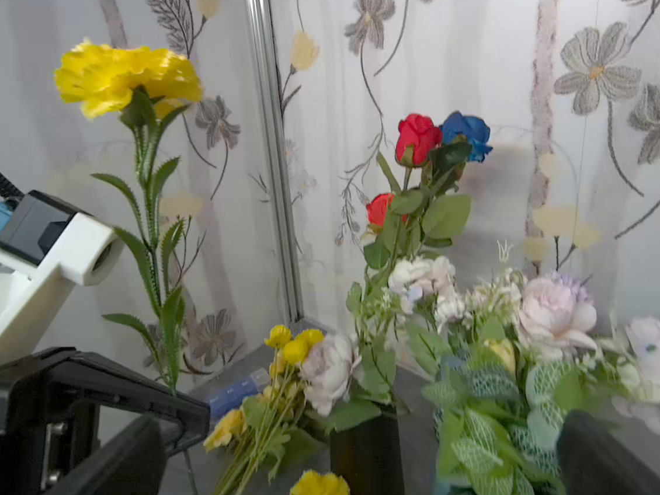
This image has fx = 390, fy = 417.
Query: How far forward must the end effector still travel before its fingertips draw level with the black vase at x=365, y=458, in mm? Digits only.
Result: 227
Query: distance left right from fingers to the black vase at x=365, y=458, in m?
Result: right: 0.011
